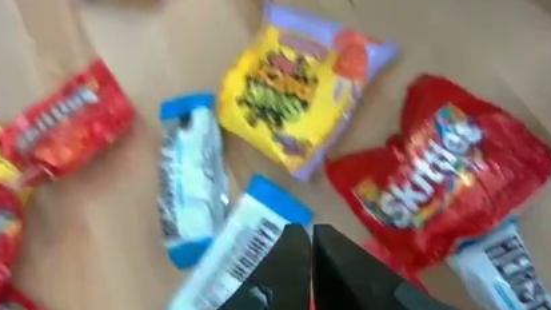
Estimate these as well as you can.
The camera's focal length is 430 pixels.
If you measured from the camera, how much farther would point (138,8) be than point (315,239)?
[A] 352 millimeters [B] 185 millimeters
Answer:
B
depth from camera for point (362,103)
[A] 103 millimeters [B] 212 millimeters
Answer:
B
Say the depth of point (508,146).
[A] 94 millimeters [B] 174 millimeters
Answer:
B
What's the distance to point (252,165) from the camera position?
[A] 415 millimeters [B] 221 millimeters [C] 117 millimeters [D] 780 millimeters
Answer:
B
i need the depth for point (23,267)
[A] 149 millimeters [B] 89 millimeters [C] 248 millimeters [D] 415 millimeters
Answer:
C
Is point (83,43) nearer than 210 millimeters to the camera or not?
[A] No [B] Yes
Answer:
A
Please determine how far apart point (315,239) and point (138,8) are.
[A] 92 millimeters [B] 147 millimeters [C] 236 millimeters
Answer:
C
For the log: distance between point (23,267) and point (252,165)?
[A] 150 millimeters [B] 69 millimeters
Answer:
A
